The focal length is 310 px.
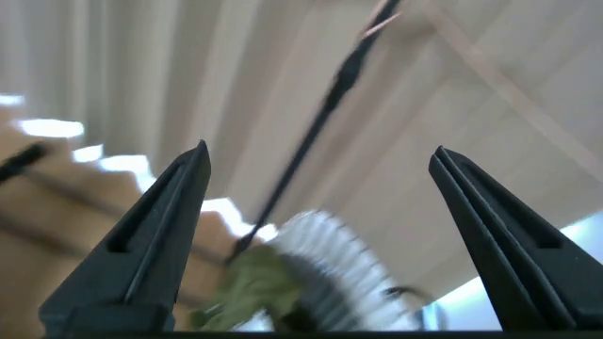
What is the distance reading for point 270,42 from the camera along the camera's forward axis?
0.719 meters

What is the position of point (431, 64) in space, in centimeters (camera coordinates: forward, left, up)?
(71.5, -30.9, 24.7)

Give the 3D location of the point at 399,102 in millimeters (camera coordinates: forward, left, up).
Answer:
(790, -257, 175)

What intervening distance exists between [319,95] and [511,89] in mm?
459

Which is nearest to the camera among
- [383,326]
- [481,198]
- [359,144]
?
[481,198]

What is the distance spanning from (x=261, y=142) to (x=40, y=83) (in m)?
0.653

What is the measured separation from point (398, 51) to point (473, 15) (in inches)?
6.35

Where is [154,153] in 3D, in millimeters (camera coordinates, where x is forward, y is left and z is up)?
(1008, 479, 53)

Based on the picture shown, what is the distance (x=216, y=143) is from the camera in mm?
968

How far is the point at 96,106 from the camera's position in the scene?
0.930 m

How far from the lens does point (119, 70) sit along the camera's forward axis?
2.690 feet

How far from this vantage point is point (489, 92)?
741mm

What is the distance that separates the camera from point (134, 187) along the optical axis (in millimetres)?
985

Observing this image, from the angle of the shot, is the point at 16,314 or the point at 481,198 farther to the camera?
the point at 16,314

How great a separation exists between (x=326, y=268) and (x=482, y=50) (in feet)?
2.054

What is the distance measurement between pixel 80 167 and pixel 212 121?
1.479ft

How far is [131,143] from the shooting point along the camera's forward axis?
1.022 metres

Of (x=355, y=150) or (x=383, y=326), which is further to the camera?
(x=355, y=150)

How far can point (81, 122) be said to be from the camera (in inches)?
38.96

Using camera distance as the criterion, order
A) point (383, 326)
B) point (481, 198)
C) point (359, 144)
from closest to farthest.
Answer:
point (481, 198)
point (383, 326)
point (359, 144)

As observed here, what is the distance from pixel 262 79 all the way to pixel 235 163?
0.328 metres

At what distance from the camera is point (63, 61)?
83.8cm
